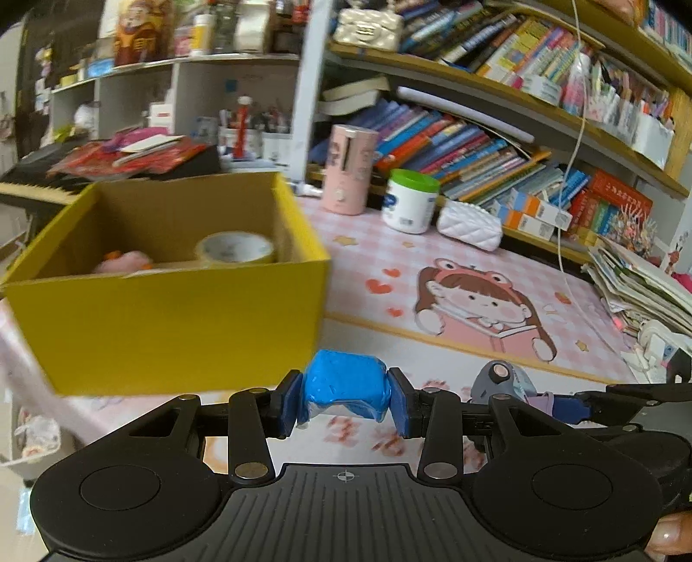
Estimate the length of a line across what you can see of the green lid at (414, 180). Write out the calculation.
Physical size ≈ 9.0 cm
Edge pixels: (391, 173), (440, 188)
Size in pixels = √((440 - 391)² + (188 - 173)²) = 51 px
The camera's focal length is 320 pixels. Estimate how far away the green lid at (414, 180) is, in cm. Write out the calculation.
Distance from the camera = focal length · physical size / size in pixels = 320 · 9.0 / 51 = 56.5 cm
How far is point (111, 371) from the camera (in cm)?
19.3
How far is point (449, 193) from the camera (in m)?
0.686
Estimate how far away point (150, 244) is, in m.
0.348
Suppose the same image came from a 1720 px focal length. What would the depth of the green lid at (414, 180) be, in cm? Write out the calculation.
Distance from the camera = focal length · physical size / size in pixels = 1720 · 9.0 / 51 = 303.5 cm
